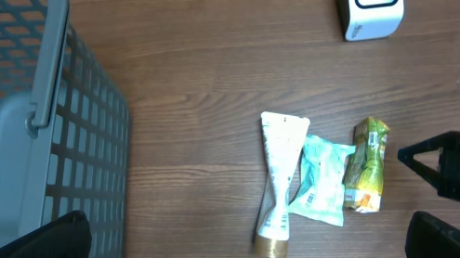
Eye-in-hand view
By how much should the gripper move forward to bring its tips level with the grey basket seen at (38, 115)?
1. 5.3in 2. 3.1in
1. 5.3in
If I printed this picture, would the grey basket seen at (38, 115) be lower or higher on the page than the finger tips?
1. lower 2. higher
2. higher
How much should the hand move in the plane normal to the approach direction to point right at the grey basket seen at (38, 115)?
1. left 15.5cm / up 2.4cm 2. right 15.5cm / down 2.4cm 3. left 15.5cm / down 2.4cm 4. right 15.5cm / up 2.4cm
3. left 15.5cm / down 2.4cm
